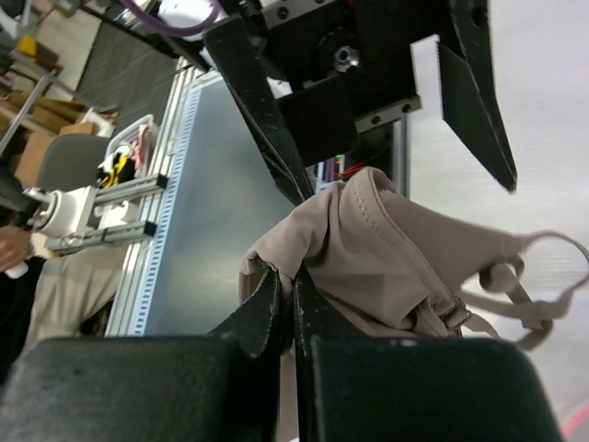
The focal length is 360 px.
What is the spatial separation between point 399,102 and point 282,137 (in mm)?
93

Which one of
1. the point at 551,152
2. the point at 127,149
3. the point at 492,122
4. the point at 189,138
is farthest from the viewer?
the point at 127,149

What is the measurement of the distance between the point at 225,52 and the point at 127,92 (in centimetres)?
294.7

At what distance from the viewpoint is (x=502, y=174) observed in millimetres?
167

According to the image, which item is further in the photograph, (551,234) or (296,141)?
(551,234)

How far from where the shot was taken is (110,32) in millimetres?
3443

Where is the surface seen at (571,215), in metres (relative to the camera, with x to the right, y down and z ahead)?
(0.280, -0.006, 0.358)

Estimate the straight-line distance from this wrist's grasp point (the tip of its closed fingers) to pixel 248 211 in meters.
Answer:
0.476

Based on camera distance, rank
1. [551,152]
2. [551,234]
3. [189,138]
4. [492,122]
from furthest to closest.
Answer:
[189,138] → [551,152] → [551,234] → [492,122]

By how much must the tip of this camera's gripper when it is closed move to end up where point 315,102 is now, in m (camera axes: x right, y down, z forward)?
(0.015, -0.090, 0.059)

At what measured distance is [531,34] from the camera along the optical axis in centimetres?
44.6

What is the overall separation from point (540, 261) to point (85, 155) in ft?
4.704

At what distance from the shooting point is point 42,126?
250.0 centimetres

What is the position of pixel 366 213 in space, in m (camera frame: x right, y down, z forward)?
(0.026, -0.003, 0.129)

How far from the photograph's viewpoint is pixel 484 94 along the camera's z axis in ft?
0.539

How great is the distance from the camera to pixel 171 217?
2.420ft

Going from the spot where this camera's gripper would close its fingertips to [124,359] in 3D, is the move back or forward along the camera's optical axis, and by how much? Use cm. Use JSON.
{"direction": "back", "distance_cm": 11.6}

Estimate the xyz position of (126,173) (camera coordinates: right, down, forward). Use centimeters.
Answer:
(-50.8, -14.8, 109.5)

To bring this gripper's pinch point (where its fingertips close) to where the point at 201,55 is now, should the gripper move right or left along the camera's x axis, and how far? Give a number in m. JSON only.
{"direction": "left", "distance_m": 0.138}

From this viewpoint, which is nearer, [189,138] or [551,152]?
[551,152]

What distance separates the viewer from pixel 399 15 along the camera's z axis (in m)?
0.183

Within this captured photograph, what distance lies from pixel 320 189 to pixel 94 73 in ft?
11.734

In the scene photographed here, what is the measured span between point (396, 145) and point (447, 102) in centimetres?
30.1

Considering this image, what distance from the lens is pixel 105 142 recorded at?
138.7cm

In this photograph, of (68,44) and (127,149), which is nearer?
(127,149)

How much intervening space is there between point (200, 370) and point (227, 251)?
1.935 ft

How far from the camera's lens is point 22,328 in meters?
0.870
